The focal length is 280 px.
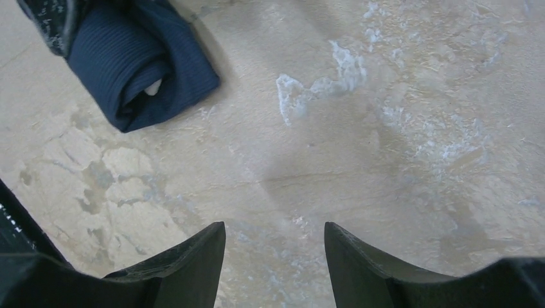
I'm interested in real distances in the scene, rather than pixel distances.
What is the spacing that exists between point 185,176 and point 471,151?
190 mm

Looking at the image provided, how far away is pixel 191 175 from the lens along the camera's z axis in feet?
0.676

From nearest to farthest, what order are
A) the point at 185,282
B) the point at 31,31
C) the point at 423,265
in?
1. the point at 185,282
2. the point at 423,265
3. the point at 31,31

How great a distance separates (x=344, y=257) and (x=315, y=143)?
0.094 metres

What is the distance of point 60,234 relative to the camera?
0.800 ft

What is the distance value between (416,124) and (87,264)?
288mm

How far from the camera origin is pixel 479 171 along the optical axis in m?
0.166

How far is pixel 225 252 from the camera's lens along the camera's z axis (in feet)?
0.698

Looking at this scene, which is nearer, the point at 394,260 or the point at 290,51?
the point at 394,260

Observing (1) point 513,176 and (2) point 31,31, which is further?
(2) point 31,31

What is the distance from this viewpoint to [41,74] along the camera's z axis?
0.708 feet

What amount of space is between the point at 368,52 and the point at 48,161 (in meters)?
0.263

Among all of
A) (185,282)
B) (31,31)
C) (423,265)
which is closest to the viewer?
(185,282)

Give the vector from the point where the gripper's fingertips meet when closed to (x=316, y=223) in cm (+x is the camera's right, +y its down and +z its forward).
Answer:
(2.9, 1.0, 4.7)

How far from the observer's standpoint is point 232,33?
0.180 metres

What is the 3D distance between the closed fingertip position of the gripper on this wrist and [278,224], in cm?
5.4

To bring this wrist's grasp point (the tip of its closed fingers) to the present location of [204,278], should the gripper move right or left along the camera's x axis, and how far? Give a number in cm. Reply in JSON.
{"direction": "left", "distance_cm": 2.4}

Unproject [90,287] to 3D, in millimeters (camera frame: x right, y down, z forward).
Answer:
(-28, 20, 42)

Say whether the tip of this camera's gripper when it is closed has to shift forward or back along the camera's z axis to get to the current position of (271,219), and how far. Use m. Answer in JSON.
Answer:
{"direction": "forward", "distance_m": 0.054}

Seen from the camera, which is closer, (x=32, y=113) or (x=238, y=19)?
(x=238, y=19)

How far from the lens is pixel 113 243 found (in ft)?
0.766

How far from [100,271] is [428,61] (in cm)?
30.1

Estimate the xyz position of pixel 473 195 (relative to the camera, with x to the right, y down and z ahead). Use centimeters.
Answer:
(12.0, 2.3, 16.9)

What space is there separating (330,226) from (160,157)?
0.141 metres

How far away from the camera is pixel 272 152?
0.190 meters

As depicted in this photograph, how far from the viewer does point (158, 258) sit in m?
0.087

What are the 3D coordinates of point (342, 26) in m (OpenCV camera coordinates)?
(0.039, -0.079, 0.166)
